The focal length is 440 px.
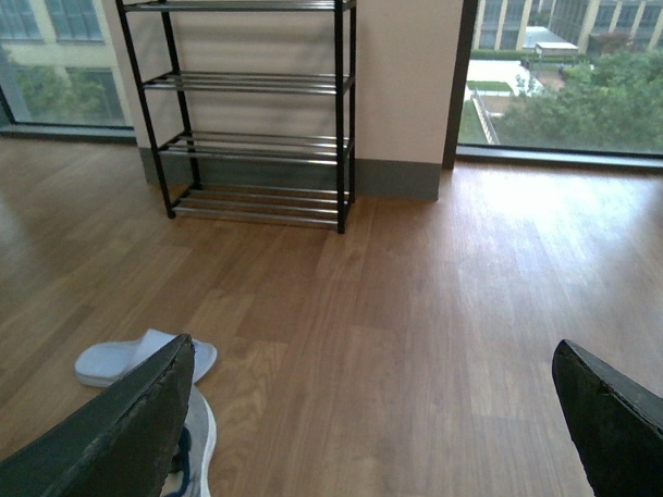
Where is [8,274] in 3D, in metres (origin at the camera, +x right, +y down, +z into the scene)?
(-0.740, 0.060, 0.995)

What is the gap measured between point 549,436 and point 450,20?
0.948m

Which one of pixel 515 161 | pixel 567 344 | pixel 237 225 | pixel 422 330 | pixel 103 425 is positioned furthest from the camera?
pixel 515 161

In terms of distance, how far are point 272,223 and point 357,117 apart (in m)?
0.380

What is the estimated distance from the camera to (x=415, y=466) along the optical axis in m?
0.602

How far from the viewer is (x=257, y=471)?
596 mm

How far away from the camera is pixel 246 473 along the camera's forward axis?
0.595m

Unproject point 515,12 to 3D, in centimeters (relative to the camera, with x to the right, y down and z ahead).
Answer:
(62.0, -79.7, 144.6)

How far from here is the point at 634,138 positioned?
5.103 feet

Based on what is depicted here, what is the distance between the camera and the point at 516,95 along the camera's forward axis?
1.572 metres

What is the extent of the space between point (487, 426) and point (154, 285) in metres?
0.726

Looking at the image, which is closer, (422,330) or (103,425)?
(103,425)

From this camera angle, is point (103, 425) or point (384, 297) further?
point (384, 297)

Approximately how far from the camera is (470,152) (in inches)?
63.35

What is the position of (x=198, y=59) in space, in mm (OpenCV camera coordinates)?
(-364, -519, 1192)

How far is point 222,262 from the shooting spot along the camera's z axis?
1033 mm

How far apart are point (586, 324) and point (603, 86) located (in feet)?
3.548

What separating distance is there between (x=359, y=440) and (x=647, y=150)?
1597mm

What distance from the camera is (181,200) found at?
4.278 ft

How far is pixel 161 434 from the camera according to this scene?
0.275 feet

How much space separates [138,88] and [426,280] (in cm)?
89.0

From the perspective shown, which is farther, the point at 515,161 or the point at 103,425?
the point at 515,161

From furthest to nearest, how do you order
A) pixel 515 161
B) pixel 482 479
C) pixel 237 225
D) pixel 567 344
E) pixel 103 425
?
pixel 515 161, pixel 237 225, pixel 482 479, pixel 567 344, pixel 103 425
